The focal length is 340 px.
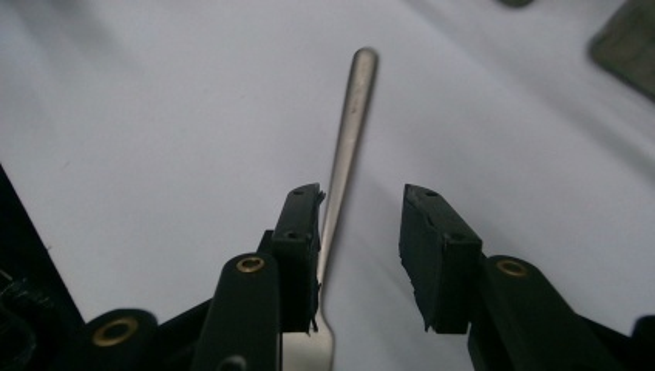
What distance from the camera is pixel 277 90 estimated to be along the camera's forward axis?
17.7 centimetres

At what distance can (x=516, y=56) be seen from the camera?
16.0cm

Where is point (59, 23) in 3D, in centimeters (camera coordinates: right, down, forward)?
(-17.5, -10.6, 21.8)

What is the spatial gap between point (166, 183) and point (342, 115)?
0.321ft

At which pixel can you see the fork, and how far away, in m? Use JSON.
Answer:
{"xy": [348, 132], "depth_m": 0.164}

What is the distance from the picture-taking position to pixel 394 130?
16.1 cm

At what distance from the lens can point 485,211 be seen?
145 mm

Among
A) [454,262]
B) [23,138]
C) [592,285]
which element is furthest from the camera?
[23,138]

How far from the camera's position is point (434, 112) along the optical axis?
6.29 inches

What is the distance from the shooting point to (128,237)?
171 millimetres

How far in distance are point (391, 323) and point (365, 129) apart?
0.089m

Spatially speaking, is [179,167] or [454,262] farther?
[179,167]

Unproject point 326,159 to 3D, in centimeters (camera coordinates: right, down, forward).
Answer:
(0.0, -1.2, 16.3)

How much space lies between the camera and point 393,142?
159 millimetres

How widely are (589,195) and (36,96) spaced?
0.303 m

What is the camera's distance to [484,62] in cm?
16.2

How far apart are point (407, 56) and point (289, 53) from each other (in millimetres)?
62

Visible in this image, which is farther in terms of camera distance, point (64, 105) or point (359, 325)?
point (64, 105)
